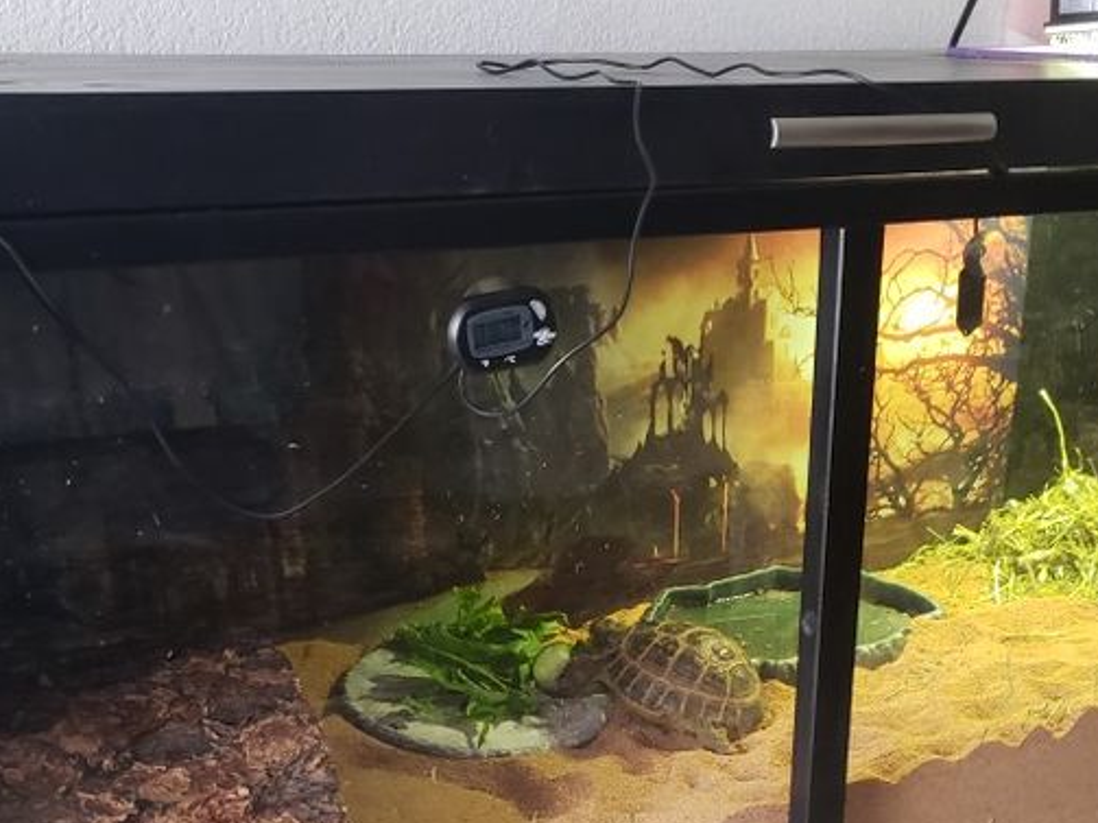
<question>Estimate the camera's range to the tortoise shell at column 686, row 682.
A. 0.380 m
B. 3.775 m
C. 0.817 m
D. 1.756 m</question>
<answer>D.</answer>
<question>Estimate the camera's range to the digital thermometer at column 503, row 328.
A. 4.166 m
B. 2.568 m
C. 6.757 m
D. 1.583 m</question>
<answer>D.</answer>
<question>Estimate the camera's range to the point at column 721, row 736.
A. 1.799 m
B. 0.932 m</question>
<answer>A.</answer>
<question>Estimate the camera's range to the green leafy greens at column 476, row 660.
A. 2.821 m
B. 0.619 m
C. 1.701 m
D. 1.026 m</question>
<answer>C.</answer>
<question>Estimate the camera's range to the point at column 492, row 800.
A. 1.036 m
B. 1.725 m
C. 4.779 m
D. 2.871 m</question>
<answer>B.</answer>
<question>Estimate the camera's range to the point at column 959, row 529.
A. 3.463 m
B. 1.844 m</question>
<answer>B.</answer>
